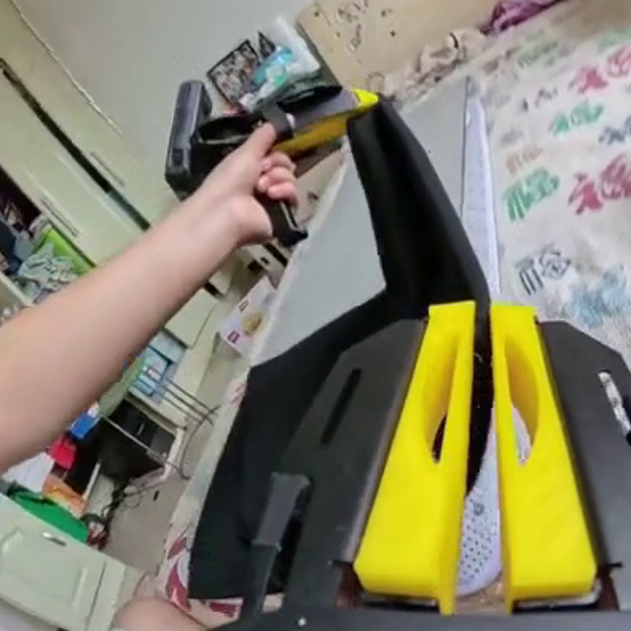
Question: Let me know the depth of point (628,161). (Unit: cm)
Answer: The depth is 62.6 centimetres.

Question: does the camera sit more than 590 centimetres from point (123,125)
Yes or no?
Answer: No.

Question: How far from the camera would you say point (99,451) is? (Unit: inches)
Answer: It's about 128.0 inches away.

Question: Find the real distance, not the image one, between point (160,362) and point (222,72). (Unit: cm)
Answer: Around 219.9 centimetres, point to point.

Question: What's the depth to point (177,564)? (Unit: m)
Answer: Roughly 0.781 metres.

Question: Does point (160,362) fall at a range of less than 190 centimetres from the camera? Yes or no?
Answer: No.

